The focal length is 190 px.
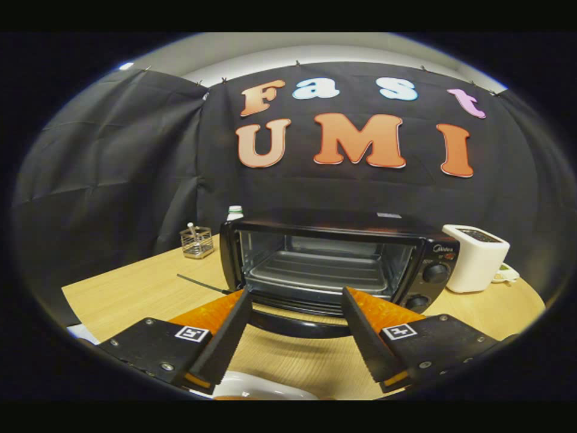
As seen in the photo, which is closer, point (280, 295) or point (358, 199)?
point (280, 295)

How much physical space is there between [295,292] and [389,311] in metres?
0.25

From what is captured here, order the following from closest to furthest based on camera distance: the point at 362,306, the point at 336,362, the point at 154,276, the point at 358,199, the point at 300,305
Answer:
1. the point at 362,306
2. the point at 336,362
3. the point at 300,305
4. the point at 154,276
5. the point at 358,199

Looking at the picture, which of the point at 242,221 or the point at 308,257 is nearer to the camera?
the point at 242,221

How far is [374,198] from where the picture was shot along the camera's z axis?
69.9 centimetres

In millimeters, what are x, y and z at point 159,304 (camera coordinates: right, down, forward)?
(-290, 218, 311)

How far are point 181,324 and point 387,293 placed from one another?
30.6 cm

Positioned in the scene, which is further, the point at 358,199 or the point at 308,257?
the point at 358,199

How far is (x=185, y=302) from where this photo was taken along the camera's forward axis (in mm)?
342

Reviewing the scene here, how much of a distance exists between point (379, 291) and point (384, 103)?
2.581 feet

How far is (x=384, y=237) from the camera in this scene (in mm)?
242

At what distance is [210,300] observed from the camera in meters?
0.36

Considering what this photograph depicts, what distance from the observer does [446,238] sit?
8.07 inches

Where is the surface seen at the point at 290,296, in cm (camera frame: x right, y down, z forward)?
(0.1, 16.9, 32.8)

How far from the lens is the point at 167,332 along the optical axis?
0.215 ft

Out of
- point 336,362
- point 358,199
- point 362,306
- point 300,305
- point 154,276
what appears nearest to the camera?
point 362,306

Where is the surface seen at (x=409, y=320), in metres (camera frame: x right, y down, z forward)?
(0.072, 0.072, 0.082)

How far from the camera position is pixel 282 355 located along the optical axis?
215 mm

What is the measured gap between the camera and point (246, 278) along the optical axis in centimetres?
36.0

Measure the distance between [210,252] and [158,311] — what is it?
1.320ft

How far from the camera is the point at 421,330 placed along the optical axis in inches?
2.42

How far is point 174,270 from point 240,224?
1.207 ft

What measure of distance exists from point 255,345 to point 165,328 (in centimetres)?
23.9
